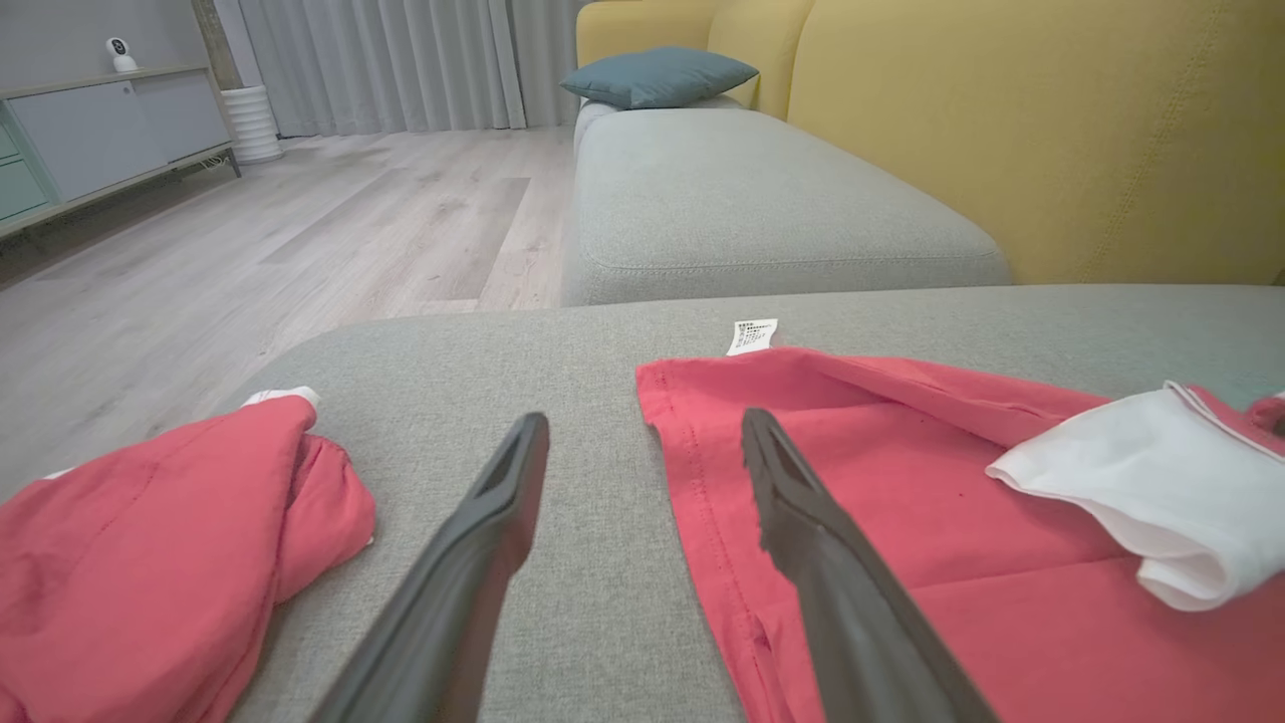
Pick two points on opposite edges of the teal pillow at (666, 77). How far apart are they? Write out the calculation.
True size: about 65.6 cm
Opposite edges: (561, 83), (758, 72)
Apparent size = sqrt((758 - 561)^2 + (83 - 72)^2) = 197 px
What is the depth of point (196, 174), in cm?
244.8
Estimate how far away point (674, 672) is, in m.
0.17
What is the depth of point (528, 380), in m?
0.31
